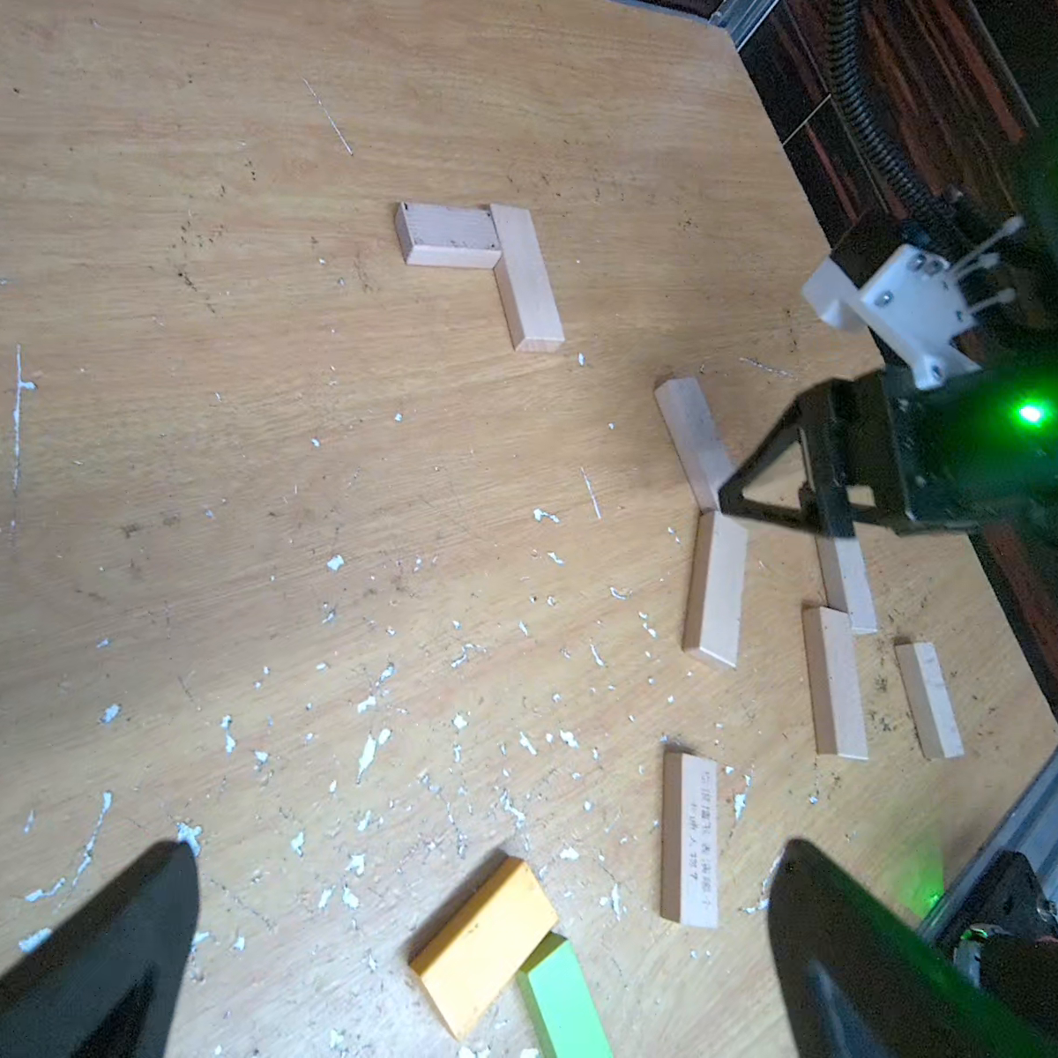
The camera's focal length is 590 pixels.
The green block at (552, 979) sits 25.7 centimeters from the camera.
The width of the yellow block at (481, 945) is 3.3 centimeters.
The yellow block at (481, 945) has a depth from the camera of 24.6 centimeters.
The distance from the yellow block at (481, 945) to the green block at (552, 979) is 3.9 centimeters.
